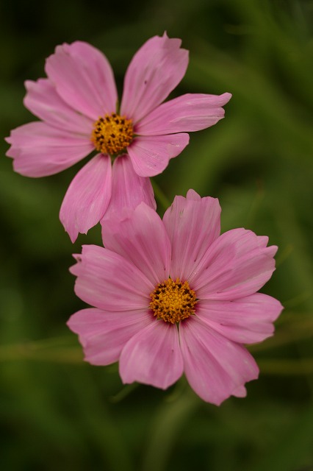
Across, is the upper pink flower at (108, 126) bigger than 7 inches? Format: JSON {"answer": false}
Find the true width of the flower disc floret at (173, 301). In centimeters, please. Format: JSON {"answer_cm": 1.5}
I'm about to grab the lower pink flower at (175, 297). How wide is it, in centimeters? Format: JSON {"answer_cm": 6.4}
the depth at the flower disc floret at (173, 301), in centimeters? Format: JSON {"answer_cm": 27.0}
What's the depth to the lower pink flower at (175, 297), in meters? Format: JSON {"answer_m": 0.271}
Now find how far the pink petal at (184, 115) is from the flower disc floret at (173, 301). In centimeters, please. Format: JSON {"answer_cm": 6.0}
